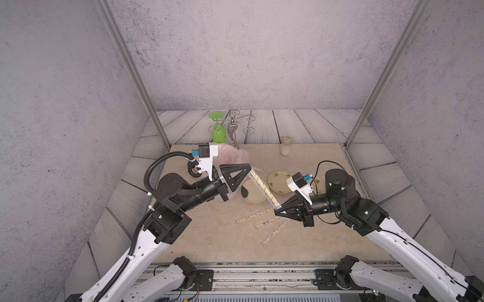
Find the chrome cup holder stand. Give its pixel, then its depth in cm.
(233, 121), 92.4 cm
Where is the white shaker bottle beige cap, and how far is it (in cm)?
(285, 149), 116.6 cm
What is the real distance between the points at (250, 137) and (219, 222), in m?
0.57
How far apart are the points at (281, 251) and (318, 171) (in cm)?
49.6
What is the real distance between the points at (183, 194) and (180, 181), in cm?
2.8
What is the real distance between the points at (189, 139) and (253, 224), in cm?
68.9
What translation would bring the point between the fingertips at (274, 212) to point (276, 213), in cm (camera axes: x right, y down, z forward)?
0.4, -0.1, -0.5
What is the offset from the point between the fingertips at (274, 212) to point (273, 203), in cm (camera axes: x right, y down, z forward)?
-0.7, -3.1, -1.1
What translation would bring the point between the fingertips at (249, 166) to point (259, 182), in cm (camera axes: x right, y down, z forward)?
2.7, 4.5, 1.6
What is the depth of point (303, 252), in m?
0.82
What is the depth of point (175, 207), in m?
0.43
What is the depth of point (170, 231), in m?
0.43
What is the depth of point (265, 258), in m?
0.81
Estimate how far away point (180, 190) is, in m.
0.40
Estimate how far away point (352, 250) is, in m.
0.82
